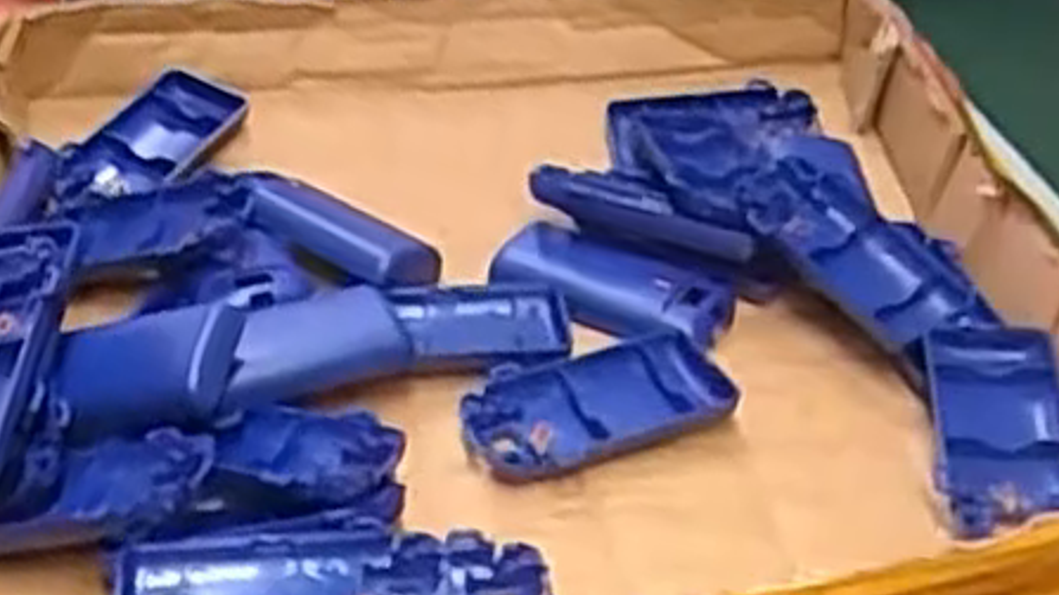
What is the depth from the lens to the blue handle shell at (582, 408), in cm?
53.3
